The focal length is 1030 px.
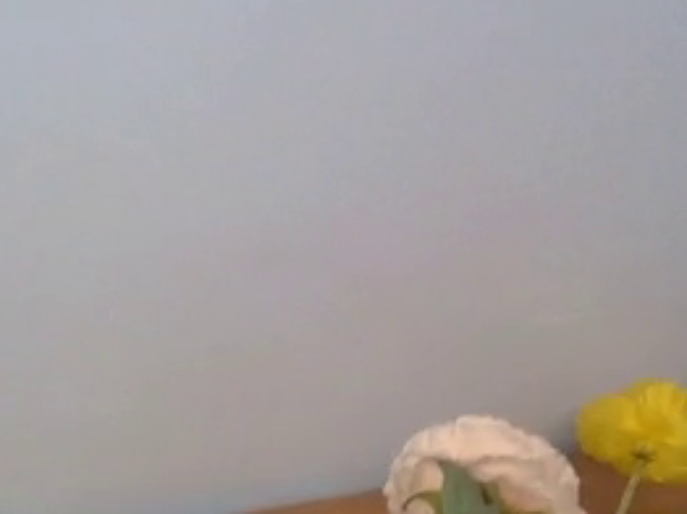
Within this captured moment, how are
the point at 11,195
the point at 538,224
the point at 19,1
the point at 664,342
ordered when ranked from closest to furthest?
the point at 19,1, the point at 11,195, the point at 538,224, the point at 664,342

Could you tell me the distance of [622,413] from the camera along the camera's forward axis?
48.3 centimetres

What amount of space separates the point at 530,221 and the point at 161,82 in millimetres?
187

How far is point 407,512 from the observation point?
0.391 meters

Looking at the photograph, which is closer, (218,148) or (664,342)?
(218,148)

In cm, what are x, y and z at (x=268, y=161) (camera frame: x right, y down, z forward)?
(-3.3, -4.3, 47.9)

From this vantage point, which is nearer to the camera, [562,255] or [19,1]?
[19,1]

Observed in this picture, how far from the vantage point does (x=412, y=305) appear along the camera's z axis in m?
0.519

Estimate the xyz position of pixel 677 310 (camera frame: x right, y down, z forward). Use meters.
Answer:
(0.180, 0.029, 0.542)

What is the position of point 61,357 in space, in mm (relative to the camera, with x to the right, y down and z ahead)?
(-136, 50, 506)

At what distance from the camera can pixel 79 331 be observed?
50.2 cm

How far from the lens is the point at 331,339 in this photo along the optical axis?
20.53 inches

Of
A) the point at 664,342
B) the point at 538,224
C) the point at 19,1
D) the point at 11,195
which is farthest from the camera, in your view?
the point at 664,342

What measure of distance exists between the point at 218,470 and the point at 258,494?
27 mm

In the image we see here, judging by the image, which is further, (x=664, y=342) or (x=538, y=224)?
(x=664, y=342)

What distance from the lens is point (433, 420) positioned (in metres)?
0.550

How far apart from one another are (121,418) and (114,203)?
11.6 centimetres

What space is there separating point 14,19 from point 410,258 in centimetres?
20.5

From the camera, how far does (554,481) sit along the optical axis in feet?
1.227

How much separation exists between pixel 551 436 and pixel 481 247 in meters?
0.127

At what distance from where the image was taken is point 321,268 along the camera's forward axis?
0.504m

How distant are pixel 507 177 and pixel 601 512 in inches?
7.00

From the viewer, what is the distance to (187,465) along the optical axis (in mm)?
543
